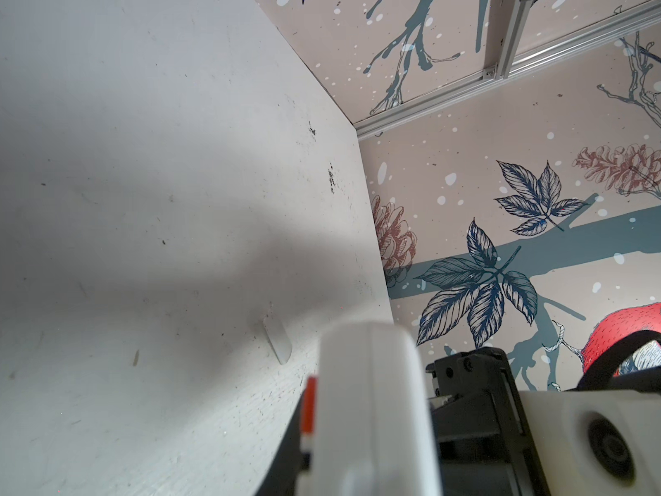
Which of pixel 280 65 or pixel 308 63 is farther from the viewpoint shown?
pixel 308 63

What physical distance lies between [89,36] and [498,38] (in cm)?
77.0

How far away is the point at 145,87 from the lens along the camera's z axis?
0.716 ft

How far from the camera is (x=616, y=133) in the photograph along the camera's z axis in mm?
616

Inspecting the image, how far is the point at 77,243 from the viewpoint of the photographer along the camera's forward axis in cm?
16.1

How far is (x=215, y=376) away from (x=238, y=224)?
0.423ft

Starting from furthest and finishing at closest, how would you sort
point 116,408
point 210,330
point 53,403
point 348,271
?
point 348,271, point 210,330, point 116,408, point 53,403

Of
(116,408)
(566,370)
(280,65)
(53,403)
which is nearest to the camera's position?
(53,403)

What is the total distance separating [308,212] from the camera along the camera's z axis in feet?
1.402

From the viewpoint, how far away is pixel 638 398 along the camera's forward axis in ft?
0.311

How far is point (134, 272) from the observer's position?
18.4cm

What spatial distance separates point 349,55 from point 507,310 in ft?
2.289

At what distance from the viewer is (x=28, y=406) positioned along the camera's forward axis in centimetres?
13.3

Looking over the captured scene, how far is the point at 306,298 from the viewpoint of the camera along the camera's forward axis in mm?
372

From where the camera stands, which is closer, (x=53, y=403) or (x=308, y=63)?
(x=53, y=403)

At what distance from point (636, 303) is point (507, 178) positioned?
1.248ft

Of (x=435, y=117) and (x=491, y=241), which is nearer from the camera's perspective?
(x=491, y=241)

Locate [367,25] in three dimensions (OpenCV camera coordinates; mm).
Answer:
(75, -414, 544)

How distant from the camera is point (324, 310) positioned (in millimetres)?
412

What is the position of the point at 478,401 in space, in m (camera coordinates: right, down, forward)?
(0.082, 0.080, 0.153)

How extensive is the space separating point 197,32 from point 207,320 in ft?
0.873

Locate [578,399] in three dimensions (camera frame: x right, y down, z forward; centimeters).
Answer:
(10.7, 6.1, 11.6)

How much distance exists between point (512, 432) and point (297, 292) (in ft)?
0.830
